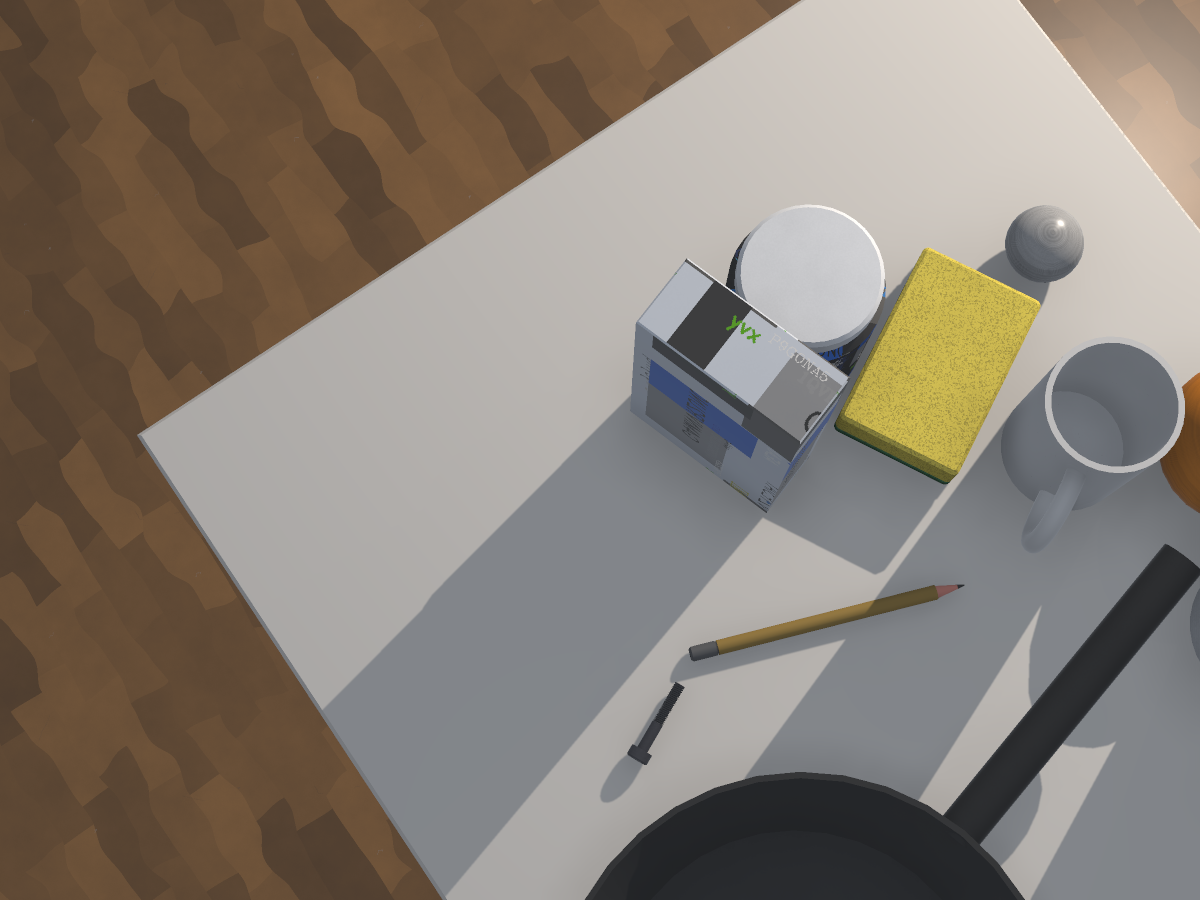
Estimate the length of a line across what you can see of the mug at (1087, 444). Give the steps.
Real size ≈ 6.2 cm
Edge pixels: (1039, 383), (1119, 486)
Size in pixels = sqrt((1119 - 1039)^2 + (486 - 383)^2) = 130 px
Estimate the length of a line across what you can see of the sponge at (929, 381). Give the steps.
Real size ≈ 10.5 cm
Edge pixels: (891, 458), (983, 274)
Size in pixels = sqrt((983 - 891)^2 + (458 - 274)^2) = 206 px
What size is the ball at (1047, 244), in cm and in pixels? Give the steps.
Real size ≈ 3.9 cm
Edge pixels: (1005, 244), (1083, 244)
Size in pixels = 1083 - 1005 = 78 px
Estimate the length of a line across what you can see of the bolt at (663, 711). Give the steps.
Real size ≈ 4.3 cm
Edge pixels: (636, 760), (679, 684)
Size in pixels = sqrt((679 - 636)^2 + (760 - 684)^2) = 87 px
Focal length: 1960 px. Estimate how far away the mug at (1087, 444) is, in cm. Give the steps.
Depth = focal length * real size / size in pixels = 1960 * 6.2 / 130 = 93.5 cm
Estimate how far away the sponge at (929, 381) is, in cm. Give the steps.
Depth = focal length * real size / size in pixels = 1960 * 10.5 / 206 = 99.9 cm
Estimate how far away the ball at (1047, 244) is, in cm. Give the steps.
Depth = focal length * real size / size in pixels = 1960 * 3.9 / 78 = 98.0 cm
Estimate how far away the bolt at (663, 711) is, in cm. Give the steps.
Depth = focal length * real size / size in pixels = 1960 * 4.3 / 87 = 96.9 cm
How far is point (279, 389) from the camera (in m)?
1.015
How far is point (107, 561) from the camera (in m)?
1.893
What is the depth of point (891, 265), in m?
1.029
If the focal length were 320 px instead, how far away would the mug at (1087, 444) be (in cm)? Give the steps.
Depth = focal length * real size / size in pixels = 320 * 6.2 / 130 = 15.3 cm
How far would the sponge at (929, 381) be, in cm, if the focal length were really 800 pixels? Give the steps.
Depth = focal length * real size / size in pixels = 800 * 10.5 / 206 = 40.8 cm
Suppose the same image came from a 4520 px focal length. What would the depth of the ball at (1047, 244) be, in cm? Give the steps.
Depth = focal length * real size / size in pixels = 4520 * 3.9 / 78 = 226.0 cm
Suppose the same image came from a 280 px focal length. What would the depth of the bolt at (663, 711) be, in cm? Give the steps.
Depth = focal length * real size / size in pixels = 280 * 4.3 / 87 = 13.8 cm
